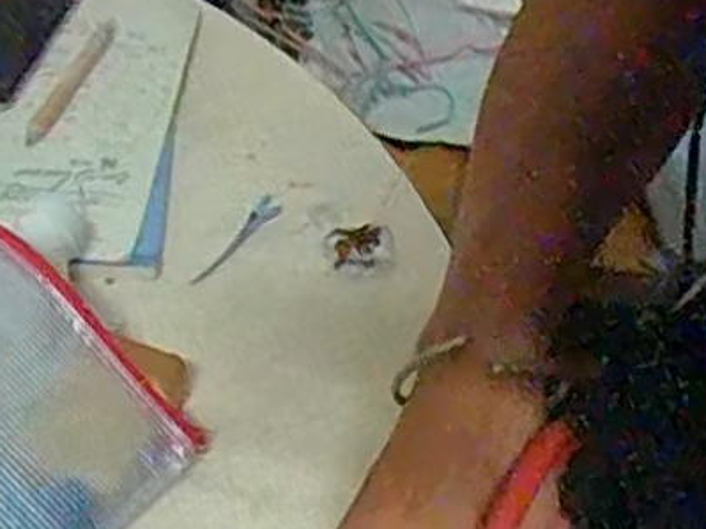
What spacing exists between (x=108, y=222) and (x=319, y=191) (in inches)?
5.32

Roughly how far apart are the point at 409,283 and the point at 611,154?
18.5 centimetres

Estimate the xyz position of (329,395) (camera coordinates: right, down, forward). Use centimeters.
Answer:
(-1.2, 7.0, 52.6)

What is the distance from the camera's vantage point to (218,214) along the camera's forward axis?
60.4 cm

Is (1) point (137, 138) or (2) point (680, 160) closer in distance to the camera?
(2) point (680, 160)

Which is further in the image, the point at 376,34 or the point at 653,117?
the point at 376,34

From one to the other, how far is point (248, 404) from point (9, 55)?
32.9cm

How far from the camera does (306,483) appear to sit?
1.610 ft

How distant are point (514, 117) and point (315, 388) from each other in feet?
0.624

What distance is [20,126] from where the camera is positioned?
0.624m

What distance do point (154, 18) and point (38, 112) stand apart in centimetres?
13.9

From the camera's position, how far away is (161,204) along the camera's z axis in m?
0.600

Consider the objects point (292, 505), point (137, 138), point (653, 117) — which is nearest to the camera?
point (653, 117)

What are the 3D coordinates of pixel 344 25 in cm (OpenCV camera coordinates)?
(-1.3, -29.3, 123.3)

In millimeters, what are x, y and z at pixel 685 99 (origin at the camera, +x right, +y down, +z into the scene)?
(127, -63, 400)

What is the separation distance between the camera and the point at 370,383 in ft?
1.744

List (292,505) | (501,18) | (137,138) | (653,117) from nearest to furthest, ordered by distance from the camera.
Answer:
(653,117) → (292,505) → (137,138) → (501,18)

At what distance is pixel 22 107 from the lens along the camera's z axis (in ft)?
2.113

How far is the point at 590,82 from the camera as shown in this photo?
0.406 meters

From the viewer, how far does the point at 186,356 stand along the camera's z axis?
53.3cm

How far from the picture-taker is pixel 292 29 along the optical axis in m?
1.266

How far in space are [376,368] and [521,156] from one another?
0.166 m
